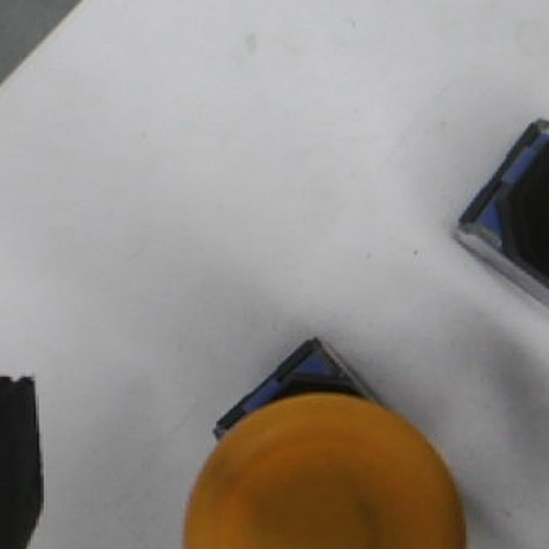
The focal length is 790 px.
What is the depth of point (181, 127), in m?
0.18
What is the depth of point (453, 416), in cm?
18.0
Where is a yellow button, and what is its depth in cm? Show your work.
Location: (325, 514)
Endpoints: (185, 531), (463, 531)
Apparent size = 463 - 185 = 278 px
Real size ≈ 3.7 cm
Depth = focal length × real size / apparent size = 790 × 3.7 / 278 = 10.5 cm
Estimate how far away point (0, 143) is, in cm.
18.4
